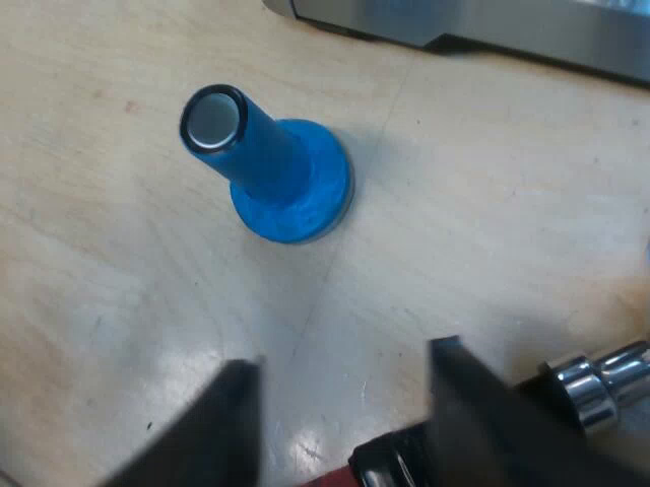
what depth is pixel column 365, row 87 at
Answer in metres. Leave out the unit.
0.252

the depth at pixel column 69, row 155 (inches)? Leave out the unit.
11.8

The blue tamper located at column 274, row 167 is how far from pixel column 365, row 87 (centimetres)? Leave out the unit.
6.6

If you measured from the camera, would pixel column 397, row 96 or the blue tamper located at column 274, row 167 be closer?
blue tamper located at column 274, row 167

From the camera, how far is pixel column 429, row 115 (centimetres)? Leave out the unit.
24.0

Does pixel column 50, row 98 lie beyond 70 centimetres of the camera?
no

